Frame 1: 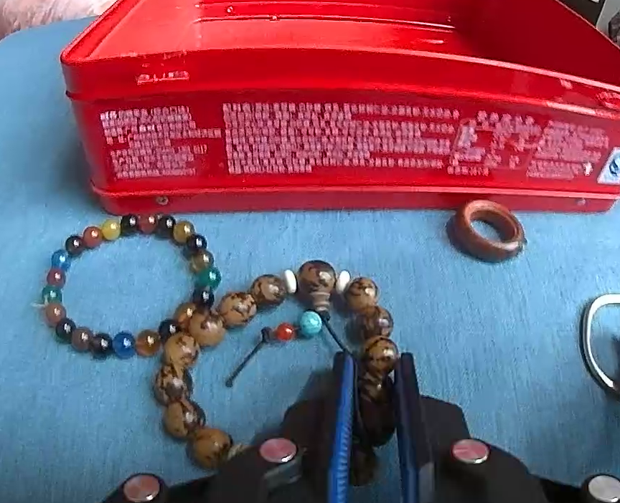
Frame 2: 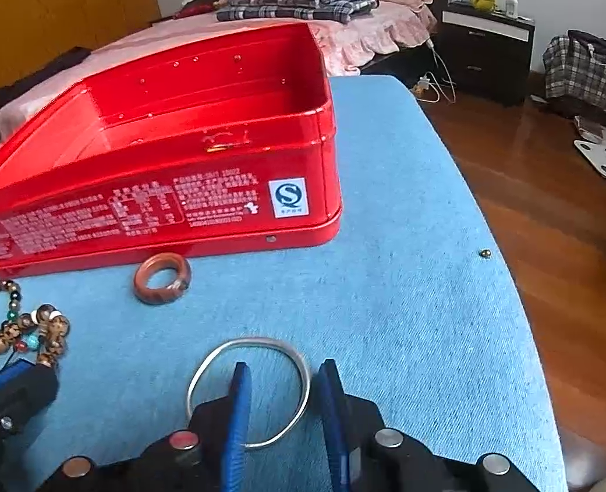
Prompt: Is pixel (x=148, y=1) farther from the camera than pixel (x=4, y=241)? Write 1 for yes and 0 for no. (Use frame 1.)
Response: 1

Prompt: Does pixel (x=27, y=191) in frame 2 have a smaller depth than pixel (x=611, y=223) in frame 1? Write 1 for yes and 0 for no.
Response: 1

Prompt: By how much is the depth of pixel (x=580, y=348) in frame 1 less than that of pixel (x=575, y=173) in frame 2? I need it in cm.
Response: 96.2

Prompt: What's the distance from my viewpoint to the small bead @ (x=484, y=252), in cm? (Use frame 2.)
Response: 15.9

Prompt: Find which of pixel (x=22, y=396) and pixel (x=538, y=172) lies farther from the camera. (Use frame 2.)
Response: pixel (x=538, y=172)

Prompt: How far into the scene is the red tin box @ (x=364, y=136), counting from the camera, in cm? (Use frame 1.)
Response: 14.6

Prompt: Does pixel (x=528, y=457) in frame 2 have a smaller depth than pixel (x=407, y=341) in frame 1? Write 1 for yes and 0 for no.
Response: 1

